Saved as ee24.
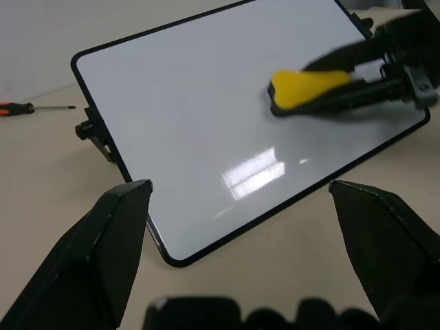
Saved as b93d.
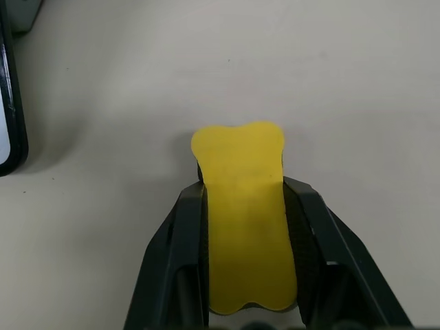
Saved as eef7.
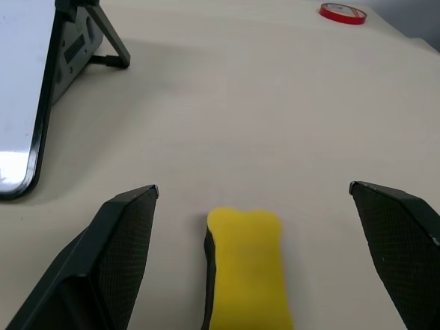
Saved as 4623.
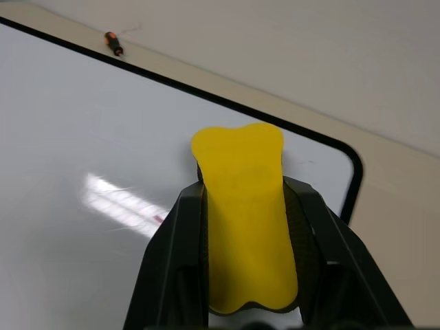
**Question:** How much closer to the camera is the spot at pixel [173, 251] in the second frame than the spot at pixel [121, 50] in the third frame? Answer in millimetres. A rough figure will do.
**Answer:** 186 mm

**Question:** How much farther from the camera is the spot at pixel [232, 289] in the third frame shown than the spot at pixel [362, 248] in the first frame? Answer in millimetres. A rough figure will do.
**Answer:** 40 mm

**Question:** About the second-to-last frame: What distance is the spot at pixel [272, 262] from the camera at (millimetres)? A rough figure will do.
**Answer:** 134 mm

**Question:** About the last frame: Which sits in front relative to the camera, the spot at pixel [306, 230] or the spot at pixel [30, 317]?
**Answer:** The spot at pixel [306, 230]

